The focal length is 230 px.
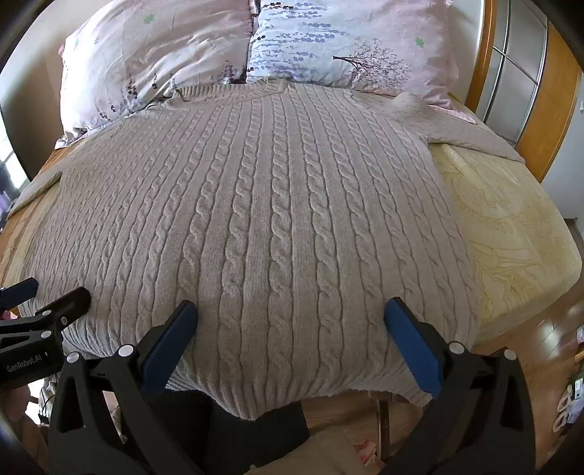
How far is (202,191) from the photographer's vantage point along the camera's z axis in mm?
160

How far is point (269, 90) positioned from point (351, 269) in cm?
32.3

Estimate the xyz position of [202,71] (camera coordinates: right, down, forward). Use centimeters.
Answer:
(-15.3, -30.0, 28.6)

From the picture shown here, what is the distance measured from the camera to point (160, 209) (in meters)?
0.150

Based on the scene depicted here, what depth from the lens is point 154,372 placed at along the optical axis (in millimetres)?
63

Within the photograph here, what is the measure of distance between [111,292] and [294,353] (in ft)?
0.395

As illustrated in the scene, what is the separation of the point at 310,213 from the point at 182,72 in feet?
1.218

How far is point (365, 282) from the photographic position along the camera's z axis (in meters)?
0.120

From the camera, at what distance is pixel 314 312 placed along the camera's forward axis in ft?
0.365

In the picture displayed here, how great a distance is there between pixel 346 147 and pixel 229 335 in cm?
18.8

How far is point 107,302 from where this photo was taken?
10.5cm

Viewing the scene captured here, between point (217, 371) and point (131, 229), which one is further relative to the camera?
point (131, 229)

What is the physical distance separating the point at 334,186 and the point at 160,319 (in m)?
0.148

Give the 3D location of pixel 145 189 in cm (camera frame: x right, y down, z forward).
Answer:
(-12.7, -4.8, 16.5)

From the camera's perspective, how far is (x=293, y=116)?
9.20 inches

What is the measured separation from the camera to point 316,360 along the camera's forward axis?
98mm

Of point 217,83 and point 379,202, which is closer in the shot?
point 379,202

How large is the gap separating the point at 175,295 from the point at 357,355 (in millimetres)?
104

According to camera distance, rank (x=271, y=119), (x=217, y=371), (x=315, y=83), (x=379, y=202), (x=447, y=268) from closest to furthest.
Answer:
(x=217, y=371)
(x=447, y=268)
(x=379, y=202)
(x=271, y=119)
(x=315, y=83)

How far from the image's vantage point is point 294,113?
241mm

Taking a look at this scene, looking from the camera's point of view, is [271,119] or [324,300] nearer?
[324,300]

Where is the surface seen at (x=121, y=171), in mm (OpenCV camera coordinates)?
(-183, -78, 185)

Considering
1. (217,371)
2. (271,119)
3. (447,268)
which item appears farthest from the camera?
(271,119)
